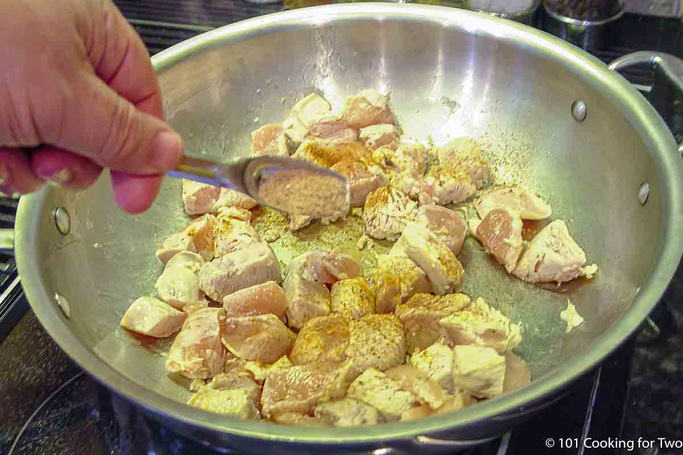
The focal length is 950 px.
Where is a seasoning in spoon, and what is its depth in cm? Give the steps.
Pixel: (304, 191)
Edge pixels: (259, 184), (348, 199)
Size in pixels = √((348 - 259)² + (199 - 184)²) = 90 px
Physical size ≈ 4.4 cm
Distance = focal length · physical size / size in pixels = 950 · 4.4 / 90 = 46.4 cm
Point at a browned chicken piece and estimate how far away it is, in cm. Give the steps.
Pixel: (304, 387)
Edge pixels: (260, 400), (358, 372)
Size in pixels = √((358 - 260)² + (400 - 372)²) = 102 px
Physical size ≈ 4.3 cm
Distance = focal length · physical size / size in pixels = 950 · 4.3 / 102 = 40.0 cm
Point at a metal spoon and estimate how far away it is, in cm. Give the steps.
Pixel: (266, 171)
Edge pixels: (166, 173), (349, 195)
Size in pixels = √((349 - 166)² + (195 - 173)²) = 184 px
Physical size ≈ 8.3 cm
Distance = focal length · physical size / size in pixels = 950 · 8.3 / 184 = 42.9 cm
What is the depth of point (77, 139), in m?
0.341
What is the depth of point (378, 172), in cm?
51.6
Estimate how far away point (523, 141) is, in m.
0.521
